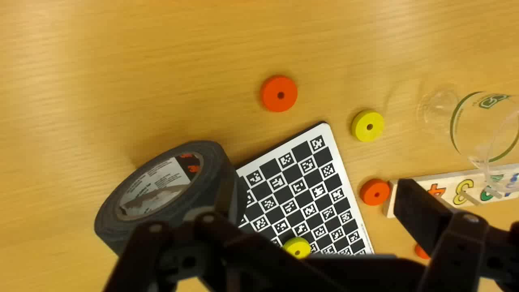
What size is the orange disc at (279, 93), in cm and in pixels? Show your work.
Real size: about 3.6 cm
Opposite edges: (261, 93), (297, 93)
Apparent size = 297 - 261 = 36 px
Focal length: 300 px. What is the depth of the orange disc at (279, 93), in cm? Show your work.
Distance from the camera = focal length * real size / apparent size = 300 * 3.6 / 36 = 30.0 cm
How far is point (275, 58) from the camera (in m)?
0.289
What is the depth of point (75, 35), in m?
0.248
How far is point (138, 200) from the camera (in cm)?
24.1
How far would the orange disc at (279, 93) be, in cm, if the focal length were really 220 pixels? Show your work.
Distance from the camera = focal length * real size / apparent size = 220 * 3.6 / 36 = 22.0 cm
